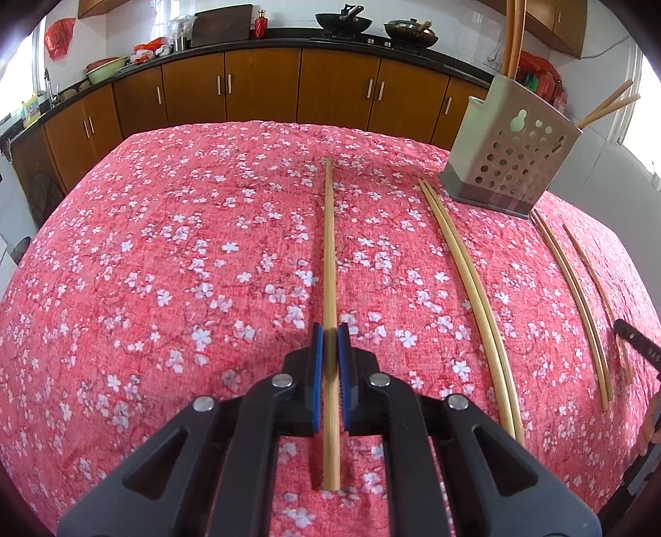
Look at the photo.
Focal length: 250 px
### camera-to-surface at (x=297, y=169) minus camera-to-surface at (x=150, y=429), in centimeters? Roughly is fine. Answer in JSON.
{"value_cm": 15}

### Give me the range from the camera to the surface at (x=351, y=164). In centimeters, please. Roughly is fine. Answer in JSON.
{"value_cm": 25}

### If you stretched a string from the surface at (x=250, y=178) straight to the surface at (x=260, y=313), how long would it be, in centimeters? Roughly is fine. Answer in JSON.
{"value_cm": 14}

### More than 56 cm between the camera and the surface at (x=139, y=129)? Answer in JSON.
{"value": true}

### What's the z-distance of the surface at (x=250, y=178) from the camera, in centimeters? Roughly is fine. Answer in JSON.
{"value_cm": 22}

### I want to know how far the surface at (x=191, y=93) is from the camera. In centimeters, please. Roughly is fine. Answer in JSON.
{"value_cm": 96}

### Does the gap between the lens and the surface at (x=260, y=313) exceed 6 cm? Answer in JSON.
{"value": true}

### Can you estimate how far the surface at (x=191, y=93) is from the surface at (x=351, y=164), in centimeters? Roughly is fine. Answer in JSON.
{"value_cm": 134}

